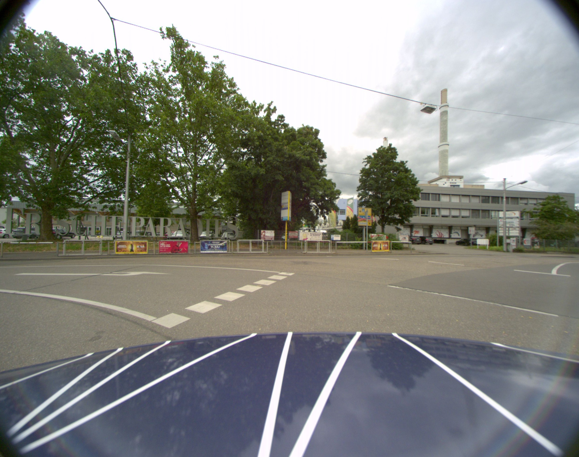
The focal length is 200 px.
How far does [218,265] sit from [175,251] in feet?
20.0

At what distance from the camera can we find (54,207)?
733 inches

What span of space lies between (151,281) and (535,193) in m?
74.1

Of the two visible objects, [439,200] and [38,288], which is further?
[439,200]

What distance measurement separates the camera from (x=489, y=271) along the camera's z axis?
9.57 metres

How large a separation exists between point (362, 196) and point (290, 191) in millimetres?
8489

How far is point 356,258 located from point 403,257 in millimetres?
4266

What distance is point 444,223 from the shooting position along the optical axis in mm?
44149

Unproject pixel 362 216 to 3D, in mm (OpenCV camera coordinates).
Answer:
(6936, -1403, 19621)

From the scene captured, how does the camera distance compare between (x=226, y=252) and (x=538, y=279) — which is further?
(x=226, y=252)

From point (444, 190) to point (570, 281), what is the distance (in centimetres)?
4439

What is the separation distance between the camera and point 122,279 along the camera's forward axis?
678 cm

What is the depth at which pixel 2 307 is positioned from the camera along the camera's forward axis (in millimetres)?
4320

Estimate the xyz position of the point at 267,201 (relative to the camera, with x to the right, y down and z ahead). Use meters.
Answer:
(-2.36, -2.97, 20.59)

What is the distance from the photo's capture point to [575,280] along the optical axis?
8048mm

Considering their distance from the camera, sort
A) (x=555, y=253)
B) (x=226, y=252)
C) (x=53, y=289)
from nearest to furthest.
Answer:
(x=53, y=289) < (x=226, y=252) < (x=555, y=253)

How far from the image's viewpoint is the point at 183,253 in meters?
14.3

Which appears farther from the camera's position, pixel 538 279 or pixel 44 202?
pixel 44 202

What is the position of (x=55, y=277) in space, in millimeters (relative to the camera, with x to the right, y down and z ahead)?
(-8159, 1610, 7061)

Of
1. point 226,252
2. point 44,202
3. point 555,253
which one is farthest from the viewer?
point 555,253

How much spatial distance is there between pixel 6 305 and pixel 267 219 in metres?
15.4

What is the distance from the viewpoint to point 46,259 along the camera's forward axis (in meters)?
12.3

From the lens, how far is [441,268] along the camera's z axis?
32.9ft
